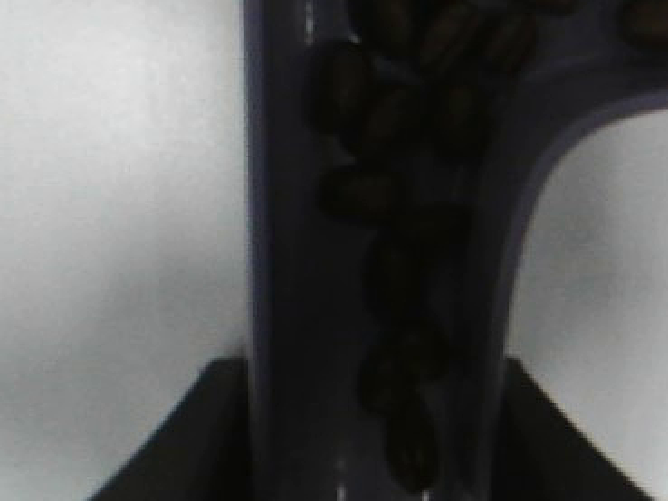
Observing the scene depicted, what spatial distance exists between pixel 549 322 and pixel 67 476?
0.238 feet

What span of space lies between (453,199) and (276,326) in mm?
28

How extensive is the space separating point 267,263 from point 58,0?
0.042m

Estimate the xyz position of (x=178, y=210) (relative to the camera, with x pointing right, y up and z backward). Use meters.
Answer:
(-0.021, 0.005, -0.121)

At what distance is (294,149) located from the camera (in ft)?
0.368

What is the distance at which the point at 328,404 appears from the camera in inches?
4.76

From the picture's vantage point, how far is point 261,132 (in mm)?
110

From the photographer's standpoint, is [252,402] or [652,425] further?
[652,425]

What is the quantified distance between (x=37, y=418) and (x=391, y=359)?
0.052 meters

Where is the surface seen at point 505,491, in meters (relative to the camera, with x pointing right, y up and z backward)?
(0.019, -0.027, -0.102)

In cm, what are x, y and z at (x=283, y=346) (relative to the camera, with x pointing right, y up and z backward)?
(-0.7, -1.3, -11.9)

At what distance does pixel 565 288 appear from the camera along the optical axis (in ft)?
0.418

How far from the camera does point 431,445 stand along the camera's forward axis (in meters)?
0.121

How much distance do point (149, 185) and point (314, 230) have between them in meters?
0.024

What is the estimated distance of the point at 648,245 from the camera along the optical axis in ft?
0.414

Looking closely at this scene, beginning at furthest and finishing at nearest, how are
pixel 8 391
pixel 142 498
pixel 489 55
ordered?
pixel 8 391 > pixel 489 55 > pixel 142 498

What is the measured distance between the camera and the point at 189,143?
4.66 inches

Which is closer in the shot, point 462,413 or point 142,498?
point 142,498

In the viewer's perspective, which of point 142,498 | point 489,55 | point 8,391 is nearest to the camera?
point 142,498

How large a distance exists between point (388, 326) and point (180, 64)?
0.044 m

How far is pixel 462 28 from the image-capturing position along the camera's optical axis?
0.105 m

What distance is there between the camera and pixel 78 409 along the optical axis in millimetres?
129

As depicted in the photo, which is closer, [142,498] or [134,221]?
[142,498]
